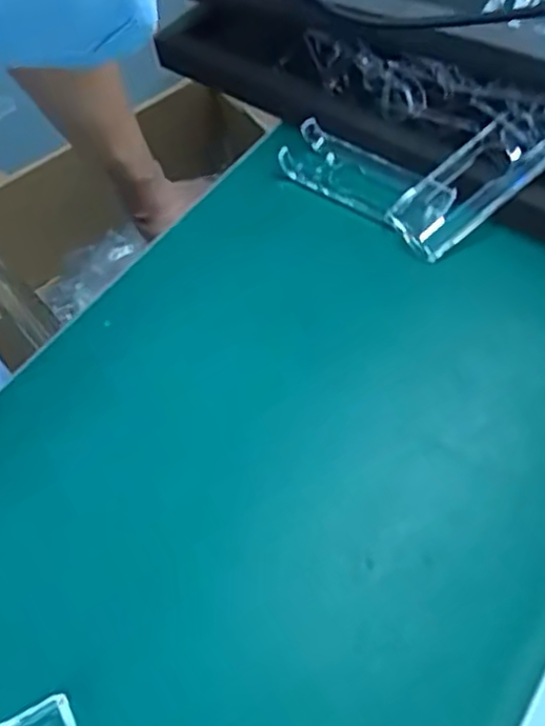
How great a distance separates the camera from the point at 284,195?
487mm

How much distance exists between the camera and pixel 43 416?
418 millimetres

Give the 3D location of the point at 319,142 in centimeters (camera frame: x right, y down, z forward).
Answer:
(3.1, -14.8, 49.3)

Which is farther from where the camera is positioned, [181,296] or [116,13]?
[181,296]

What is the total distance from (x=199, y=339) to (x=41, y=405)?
0.096m

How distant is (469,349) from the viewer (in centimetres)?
43.2

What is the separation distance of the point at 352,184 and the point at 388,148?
3.4 centimetres

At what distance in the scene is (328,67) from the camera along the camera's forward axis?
0.519 m

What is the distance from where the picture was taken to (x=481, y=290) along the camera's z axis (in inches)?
17.65

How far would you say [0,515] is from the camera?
0.400 m

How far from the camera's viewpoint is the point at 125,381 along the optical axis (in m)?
0.423

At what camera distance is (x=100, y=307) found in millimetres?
434

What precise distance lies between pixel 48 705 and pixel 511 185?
37.4 cm

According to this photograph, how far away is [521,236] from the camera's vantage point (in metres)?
0.460

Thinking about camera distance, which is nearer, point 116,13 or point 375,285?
point 116,13

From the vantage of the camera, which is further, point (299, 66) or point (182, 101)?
point (182, 101)

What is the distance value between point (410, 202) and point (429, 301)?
0.067m

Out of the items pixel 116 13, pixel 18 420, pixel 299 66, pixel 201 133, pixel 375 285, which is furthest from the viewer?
pixel 201 133

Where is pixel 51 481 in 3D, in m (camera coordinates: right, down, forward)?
(-0.120, 0.064, 0.409)

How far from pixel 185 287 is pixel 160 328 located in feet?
0.107

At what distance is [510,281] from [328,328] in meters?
0.112

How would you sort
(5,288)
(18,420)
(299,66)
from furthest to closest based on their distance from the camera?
(5,288) > (299,66) > (18,420)

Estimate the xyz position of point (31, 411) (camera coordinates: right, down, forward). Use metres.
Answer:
(-0.135, 0.027, 0.418)
